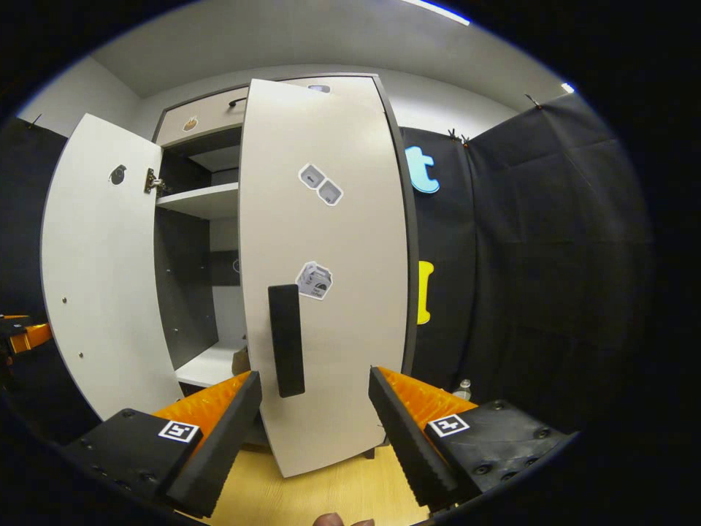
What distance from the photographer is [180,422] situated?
0.054m

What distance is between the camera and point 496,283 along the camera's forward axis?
0.977 m

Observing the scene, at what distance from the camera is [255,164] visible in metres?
0.272

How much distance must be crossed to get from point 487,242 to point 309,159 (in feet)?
3.422

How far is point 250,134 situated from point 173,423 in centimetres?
36.0

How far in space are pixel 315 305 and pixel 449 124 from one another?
4.820ft

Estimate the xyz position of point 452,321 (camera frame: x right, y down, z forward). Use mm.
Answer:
(540, 334, 1105)

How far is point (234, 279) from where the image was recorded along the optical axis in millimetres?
636

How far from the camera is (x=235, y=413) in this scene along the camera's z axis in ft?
0.260

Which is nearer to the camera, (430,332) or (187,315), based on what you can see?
(187,315)

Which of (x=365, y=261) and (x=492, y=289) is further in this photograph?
(x=492, y=289)

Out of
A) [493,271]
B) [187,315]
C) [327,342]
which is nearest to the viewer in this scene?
[327,342]

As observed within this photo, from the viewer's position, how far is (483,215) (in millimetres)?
1046

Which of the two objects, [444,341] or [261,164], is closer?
[261,164]

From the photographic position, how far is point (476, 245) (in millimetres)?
1109

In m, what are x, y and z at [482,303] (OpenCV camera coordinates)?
(0.687, 0.224, 1.056)

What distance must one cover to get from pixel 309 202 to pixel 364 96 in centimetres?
31.2

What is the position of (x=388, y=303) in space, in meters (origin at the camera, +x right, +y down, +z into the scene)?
(0.063, 0.073, 0.371)

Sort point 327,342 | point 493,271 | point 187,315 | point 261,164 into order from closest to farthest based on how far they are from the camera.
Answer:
point 261,164 → point 327,342 → point 187,315 → point 493,271

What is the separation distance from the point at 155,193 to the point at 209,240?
0.304 m

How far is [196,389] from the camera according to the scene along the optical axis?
407 mm

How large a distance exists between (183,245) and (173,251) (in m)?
0.050

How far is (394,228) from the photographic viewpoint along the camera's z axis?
1.228 ft
